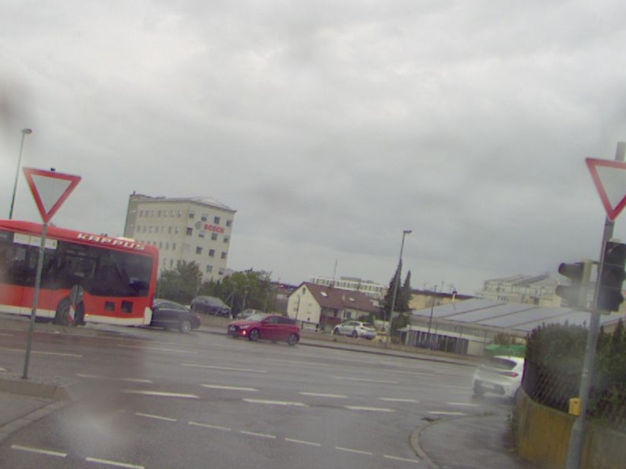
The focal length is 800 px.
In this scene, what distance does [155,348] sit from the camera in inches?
914

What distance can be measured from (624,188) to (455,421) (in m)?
8.84

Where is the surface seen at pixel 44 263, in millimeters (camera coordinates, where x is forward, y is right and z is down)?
(25416, -8768, 911)

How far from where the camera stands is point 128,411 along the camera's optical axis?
35.3 feet

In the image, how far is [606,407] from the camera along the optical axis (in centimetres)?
1068

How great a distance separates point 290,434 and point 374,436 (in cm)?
238

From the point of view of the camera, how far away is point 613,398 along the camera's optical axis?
10.6 m

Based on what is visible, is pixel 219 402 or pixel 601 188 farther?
pixel 219 402

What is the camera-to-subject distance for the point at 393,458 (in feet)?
36.0

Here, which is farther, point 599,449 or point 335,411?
point 335,411

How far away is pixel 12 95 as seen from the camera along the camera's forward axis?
10.8m

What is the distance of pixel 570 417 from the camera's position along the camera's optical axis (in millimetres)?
11541

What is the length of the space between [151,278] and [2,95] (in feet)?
58.5

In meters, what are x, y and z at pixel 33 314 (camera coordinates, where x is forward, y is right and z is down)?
(24.94, -9.02, 2.47)

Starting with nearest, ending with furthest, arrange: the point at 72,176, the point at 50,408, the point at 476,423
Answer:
1. the point at 50,408
2. the point at 72,176
3. the point at 476,423

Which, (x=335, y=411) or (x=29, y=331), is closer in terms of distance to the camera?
(x=335, y=411)

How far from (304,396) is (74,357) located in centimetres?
521

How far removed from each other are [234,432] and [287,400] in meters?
5.70

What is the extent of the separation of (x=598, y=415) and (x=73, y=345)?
45.4 feet

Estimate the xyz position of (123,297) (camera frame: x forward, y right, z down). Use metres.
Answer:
(27.20, -6.61, 2.11)

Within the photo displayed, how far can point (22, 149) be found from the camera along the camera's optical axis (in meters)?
11.0

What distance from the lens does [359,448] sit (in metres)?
11.4

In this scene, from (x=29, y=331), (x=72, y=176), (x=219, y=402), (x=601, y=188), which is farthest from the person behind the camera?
(x=29, y=331)
